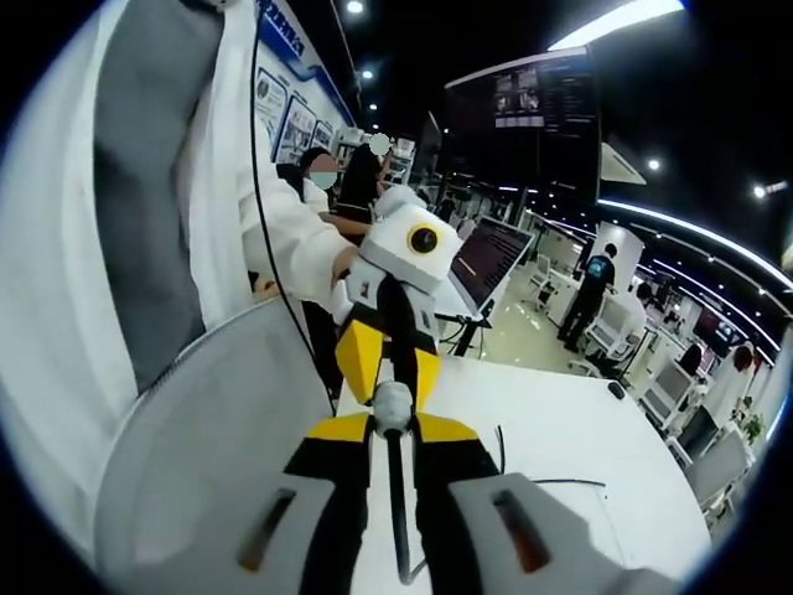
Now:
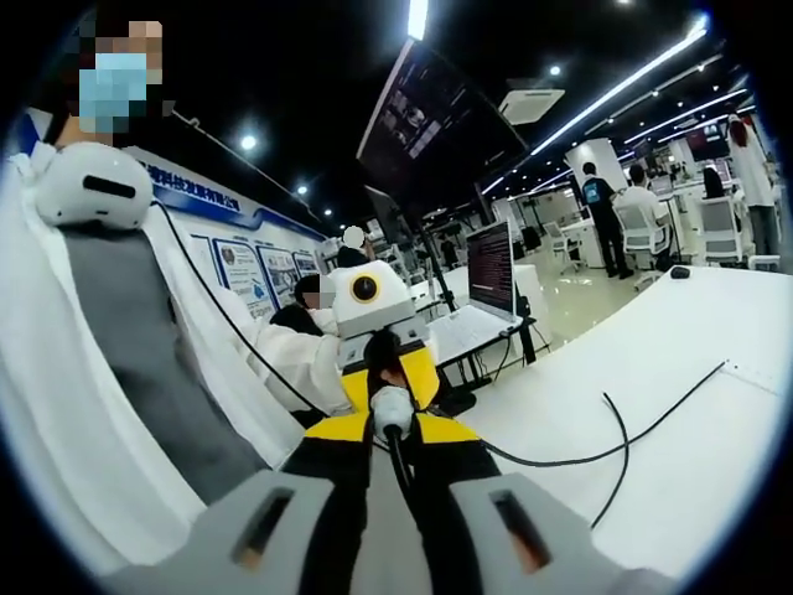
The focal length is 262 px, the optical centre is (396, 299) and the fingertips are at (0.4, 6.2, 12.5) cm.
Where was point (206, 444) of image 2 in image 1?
[155, 278]
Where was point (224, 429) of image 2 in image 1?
[181, 267]
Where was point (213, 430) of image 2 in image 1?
[170, 265]
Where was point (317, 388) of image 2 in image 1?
[292, 269]
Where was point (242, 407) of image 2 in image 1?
[208, 247]
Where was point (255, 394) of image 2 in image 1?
[228, 240]
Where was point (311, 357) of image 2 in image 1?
[303, 236]
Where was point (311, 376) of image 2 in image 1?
[293, 253]
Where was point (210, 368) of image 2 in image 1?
[200, 192]
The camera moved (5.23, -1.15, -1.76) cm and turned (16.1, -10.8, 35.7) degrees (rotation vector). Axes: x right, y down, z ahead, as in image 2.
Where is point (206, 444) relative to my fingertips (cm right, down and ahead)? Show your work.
Same point in image 1: (155, 278)
Lens distortion: too large to triangulate
Estimated depth ≈ 16.1 cm
Right of the camera ≈ -17.1 cm
Down from the camera ≈ 13.1 cm
Offset = (right, down, depth) − fingertips = (-17.1, 13.1, 16.1) − (0.4, 6.2, 12.5) = (-17.5, 6.9, 3.6) cm
Between the fingers? no
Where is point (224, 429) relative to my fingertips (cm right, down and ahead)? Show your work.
Same point in image 1: (181, 267)
Lens distortion: too large to triangulate
Estimated depth ≈ 19.7 cm
Right of the camera ≈ -17.3 cm
Down from the camera ≈ 13.1 cm
Offset = (right, down, depth) − fingertips = (-17.3, 13.1, 19.7) − (0.4, 6.2, 12.5) = (-17.7, 6.9, 7.2) cm
Between the fingers? no
